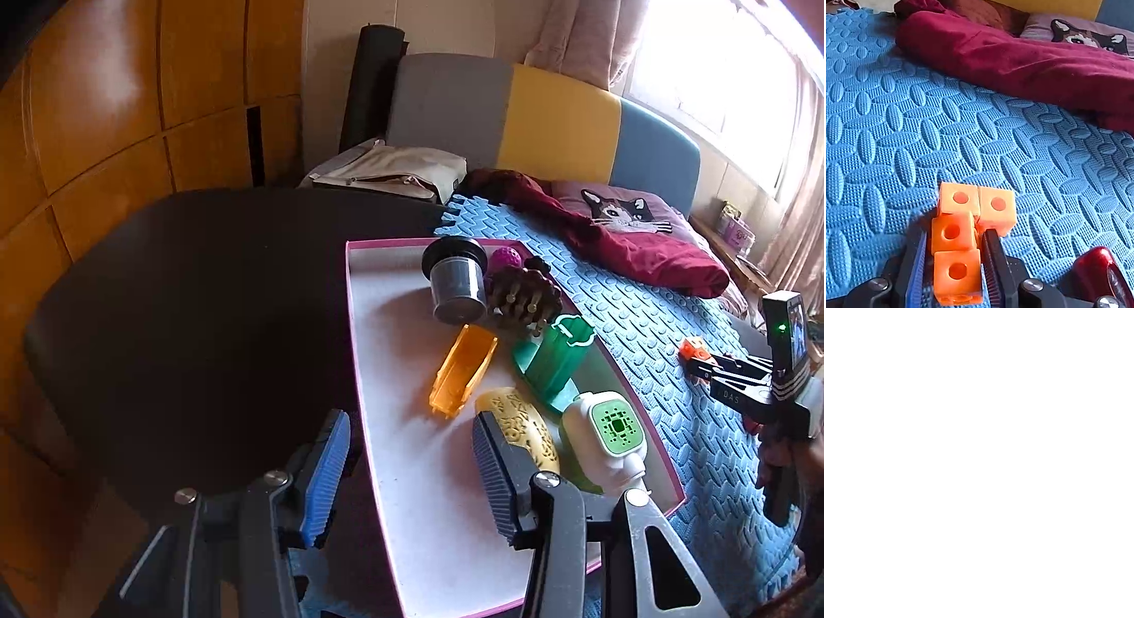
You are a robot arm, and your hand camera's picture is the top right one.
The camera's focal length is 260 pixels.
Q1. the camera and the blue foam mat at [836, 148] more than 8.6 centimetres apart? (Y/N)
A1. Y

Q2. How far from the camera would you say the spot at pixel [844, 150] is?
A2. 15.2 centimetres

Q3. Quick check: how far is the spot at pixel [867, 224] from the blue foam mat at [836, 148]?
A3. 6.1 centimetres

Q4. Report the depth value at the spot at pixel [1092, 66].
A4. 22.2 centimetres

